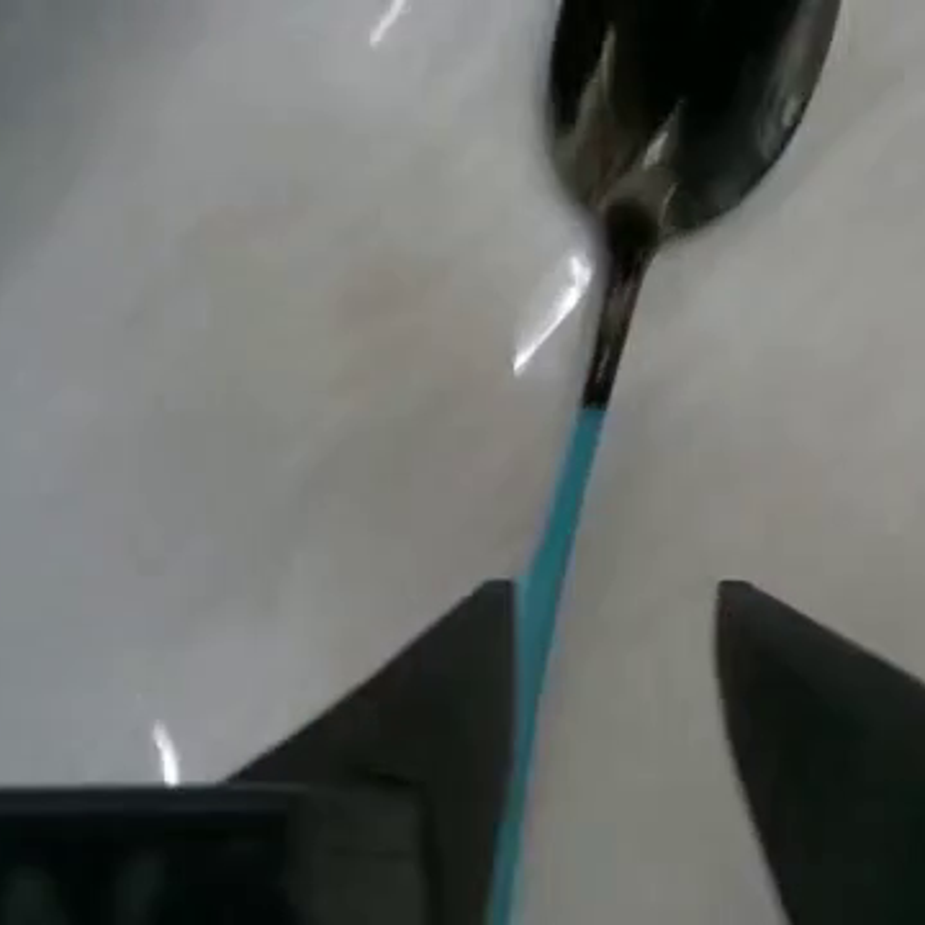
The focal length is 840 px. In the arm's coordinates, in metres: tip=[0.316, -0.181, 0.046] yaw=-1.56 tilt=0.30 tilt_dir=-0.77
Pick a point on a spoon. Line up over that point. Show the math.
Spoon: at (684, 104)
Where the gripper would land: (536, 532)
Offset right in the image: about 0.023 m
Offset up in the image: about 0.076 m
Image right, in the arm's axes = (cos(yaw), sin(yaw)) = (cos(-1.56), sin(-1.56)) = (0.011, -1.000)
Image up, in the arm's axes = (-sin(yaw), cos(yaw)) = (1.000, 0.011)
Move = offset right * image right + offset up * image up = 0.023 * (0.011, -1.000) + 0.076 * (1.000, 0.011) = (0.076, -0.022) m
Target = tip + move = (0.316, -0.181) + (0.076, -0.022) = (0.392, -0.203) m
Length of the move = sqrt(0.076^2 + (-0.022)^2) = 0.079 m
Lined up to begin with (within 0.02 m)? 0.079 >= 0.02, so no
